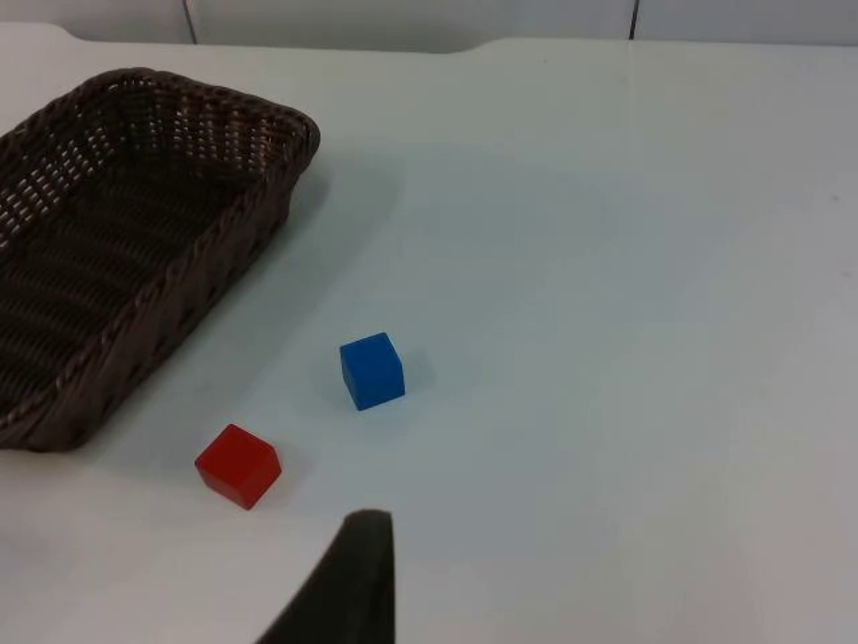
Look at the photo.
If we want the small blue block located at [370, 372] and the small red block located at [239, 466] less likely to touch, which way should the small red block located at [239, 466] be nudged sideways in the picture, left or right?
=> left
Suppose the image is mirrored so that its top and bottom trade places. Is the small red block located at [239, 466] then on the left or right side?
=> left
